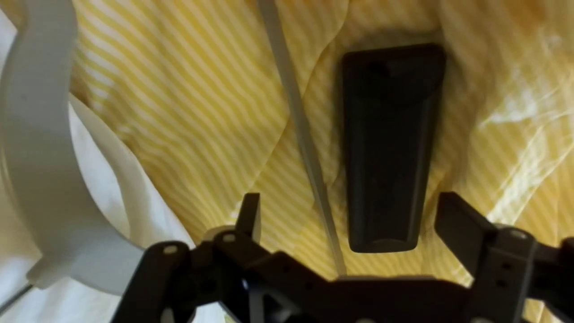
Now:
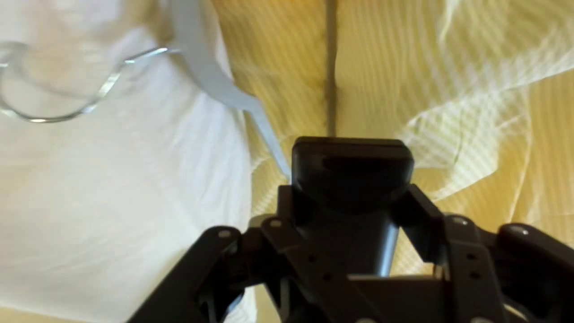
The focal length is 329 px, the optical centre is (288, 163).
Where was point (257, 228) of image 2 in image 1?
on the gripper
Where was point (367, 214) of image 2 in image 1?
moved
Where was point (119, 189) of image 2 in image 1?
out of view
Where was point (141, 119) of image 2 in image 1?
out of view
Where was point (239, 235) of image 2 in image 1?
on the gripper
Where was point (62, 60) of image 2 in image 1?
out of view
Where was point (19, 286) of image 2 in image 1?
out of view
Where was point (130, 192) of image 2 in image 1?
out of view
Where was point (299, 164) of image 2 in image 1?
moved
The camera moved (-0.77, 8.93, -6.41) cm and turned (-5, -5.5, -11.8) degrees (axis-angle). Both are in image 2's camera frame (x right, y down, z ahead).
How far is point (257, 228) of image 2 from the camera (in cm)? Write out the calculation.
Same point in image 1: it moves with the camera, so can't triangulate
Depth ≈ 12.9 cm
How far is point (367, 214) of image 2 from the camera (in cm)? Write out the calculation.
Same point in image 1: it moved, so can't triangulate
Depth ≈ 15.7 cm
